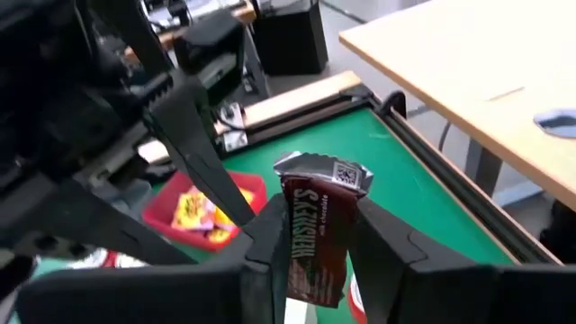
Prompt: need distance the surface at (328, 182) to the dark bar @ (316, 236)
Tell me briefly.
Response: That's roughly 2.4 cm.

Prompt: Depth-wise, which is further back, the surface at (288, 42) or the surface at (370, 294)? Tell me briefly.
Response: The farther one is the surface at (288, 42).

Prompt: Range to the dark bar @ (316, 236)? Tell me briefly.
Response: It's roughly 10.5 cm from the lens.

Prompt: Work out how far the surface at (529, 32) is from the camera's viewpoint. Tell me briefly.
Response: Roughly 65.3 cm from the viewpoint.

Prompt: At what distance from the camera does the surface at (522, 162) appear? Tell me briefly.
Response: The camera is 42.0 cm from the surface at (522, 162).

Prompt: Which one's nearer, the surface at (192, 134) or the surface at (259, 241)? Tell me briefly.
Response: The surface at (259, 241).

